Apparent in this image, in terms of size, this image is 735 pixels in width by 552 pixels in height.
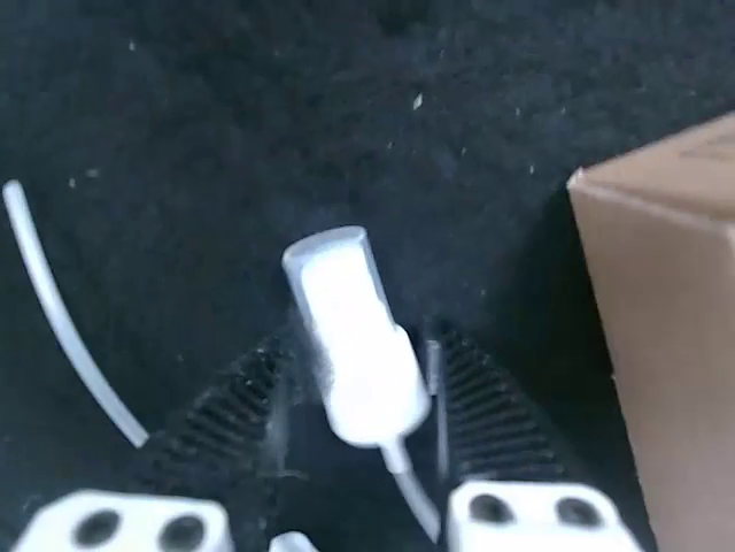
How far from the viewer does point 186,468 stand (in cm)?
8.7

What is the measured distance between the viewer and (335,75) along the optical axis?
4.29 inches

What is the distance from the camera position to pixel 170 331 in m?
0.122

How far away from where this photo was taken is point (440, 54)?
10.9 centimetres

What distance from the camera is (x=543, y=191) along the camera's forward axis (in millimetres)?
117

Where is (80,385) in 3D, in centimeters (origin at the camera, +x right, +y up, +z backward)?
(-6.7, -2.7, -12.5)

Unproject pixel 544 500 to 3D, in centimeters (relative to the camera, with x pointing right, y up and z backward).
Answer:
(2.7, -3.4, -7.8)

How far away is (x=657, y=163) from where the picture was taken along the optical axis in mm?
103

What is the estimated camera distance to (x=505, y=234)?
0.119 meters

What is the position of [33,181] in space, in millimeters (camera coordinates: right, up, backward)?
(-71, 19, -113)

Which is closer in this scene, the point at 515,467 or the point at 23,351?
the point at 515,467

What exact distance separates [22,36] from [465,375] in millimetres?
114

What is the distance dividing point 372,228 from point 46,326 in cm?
7.9

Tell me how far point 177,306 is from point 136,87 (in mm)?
48

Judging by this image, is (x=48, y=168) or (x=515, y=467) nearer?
(x=515, y=467)

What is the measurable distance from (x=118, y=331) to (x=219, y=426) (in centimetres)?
4.2

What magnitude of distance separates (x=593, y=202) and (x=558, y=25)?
37 millimetres

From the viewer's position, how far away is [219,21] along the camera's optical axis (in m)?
0.106

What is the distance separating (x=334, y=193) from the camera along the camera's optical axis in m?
0.115

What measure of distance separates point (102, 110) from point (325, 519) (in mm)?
111
